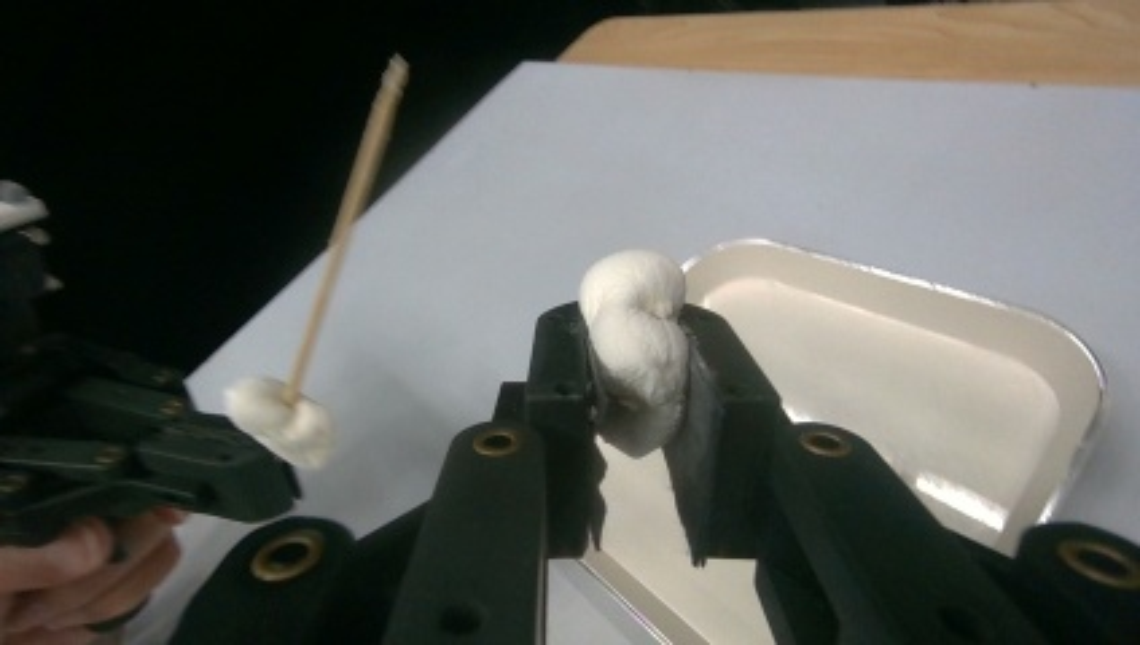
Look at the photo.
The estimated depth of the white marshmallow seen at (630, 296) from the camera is 10 cm.
